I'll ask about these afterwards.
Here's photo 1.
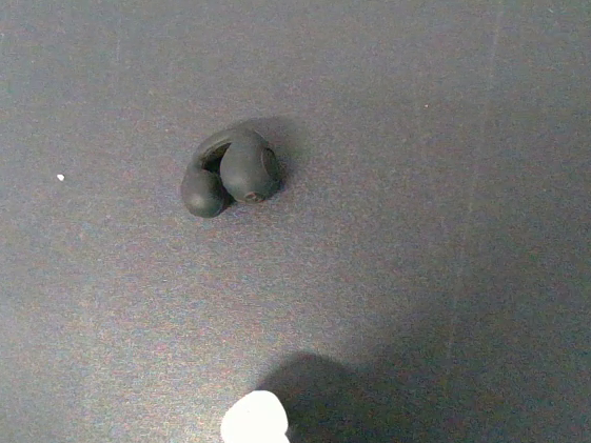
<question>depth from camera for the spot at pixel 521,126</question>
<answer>around 10.6 cm</answer>
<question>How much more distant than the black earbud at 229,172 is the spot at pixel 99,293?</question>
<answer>around 2.5 cm</answer>
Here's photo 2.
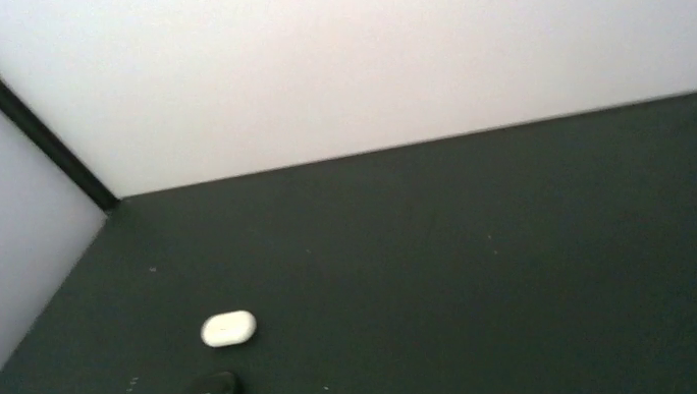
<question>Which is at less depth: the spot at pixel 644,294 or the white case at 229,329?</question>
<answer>the spot at pixel 644,294</answer>
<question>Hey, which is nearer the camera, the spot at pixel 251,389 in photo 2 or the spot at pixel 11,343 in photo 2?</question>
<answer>the spot at pixel 251,389 in photo 2</answer>
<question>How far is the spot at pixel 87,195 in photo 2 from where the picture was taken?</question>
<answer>around 90.2 cm</answer>
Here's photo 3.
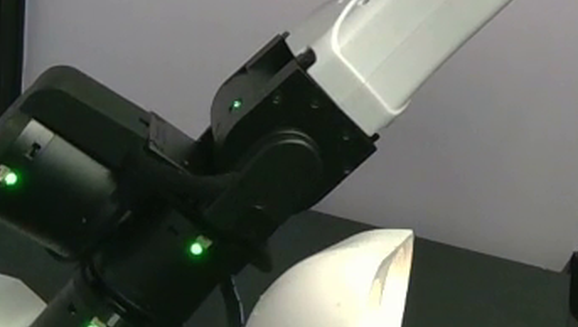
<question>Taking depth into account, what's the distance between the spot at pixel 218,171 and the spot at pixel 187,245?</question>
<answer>around 3.6 cm</answer>
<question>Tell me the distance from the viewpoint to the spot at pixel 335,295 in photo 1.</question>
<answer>around 11.5 cm</answer>
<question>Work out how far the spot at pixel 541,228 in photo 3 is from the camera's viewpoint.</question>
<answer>around 79.2 cm</answer>
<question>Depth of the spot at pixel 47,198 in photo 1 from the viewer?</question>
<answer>around 14.4 cm</answer>
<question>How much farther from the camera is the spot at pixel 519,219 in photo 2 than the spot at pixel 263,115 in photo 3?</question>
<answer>17.9 cm</answer>
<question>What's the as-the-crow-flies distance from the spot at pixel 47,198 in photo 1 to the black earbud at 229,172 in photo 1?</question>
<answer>around 7.1 cm</answer>
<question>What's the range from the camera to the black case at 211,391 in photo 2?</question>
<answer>around 48.1 cm</answer>
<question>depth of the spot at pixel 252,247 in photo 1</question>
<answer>around 12.3 cm</answer>
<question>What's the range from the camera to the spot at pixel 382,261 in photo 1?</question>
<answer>around 11.2 cm</answer>
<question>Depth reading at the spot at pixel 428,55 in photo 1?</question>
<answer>around 11.4 cm</answer>
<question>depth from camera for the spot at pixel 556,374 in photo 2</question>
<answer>around 38.8 cm</answer>
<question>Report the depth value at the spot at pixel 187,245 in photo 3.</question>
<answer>around 35.8 cm</answer>
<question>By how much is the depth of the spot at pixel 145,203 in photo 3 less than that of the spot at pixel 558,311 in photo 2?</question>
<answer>7.0 cm</answer>
